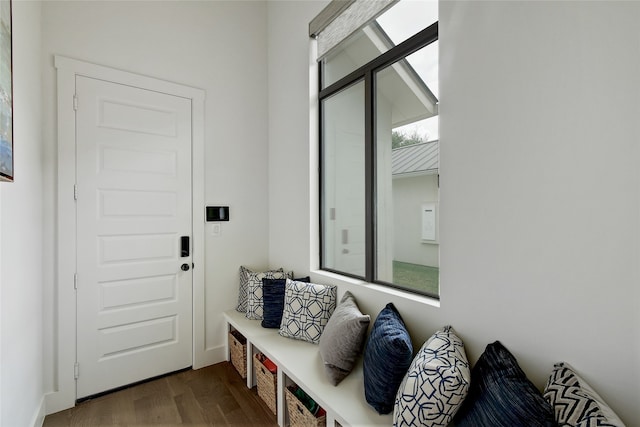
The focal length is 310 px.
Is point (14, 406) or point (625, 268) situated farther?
point (14, 406)

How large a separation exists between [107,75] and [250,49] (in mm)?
1207

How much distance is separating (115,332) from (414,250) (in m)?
2.18

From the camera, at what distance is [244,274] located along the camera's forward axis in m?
2.70

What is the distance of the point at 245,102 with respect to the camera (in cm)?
280

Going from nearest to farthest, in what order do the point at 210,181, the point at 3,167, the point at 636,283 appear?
the point at 636,283 → the point at 3,167 → the point at 210,181

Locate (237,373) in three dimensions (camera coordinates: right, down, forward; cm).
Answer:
(-66, 128, 248)

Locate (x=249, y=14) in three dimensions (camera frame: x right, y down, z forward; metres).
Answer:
(-0.65, -1.82, 2.84)

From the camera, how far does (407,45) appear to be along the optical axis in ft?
5.73

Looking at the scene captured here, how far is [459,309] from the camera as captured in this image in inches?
55.9

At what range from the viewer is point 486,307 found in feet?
4.32

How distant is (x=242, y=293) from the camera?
271 cm

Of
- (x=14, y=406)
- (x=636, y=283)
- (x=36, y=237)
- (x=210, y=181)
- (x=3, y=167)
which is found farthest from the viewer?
(x=210, y=181)

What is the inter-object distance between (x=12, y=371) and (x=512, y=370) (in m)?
2.11

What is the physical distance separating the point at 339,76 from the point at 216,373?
2.51m

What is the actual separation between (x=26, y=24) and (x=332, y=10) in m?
1.76

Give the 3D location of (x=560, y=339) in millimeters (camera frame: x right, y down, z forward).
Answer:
(852, 446, 1098)

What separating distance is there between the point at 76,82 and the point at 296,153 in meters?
1.56

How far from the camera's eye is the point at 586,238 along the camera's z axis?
3.43 ft

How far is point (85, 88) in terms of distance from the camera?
211 cm

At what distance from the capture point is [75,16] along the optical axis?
2082 millimetres

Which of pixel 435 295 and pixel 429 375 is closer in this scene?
pixel 429 375
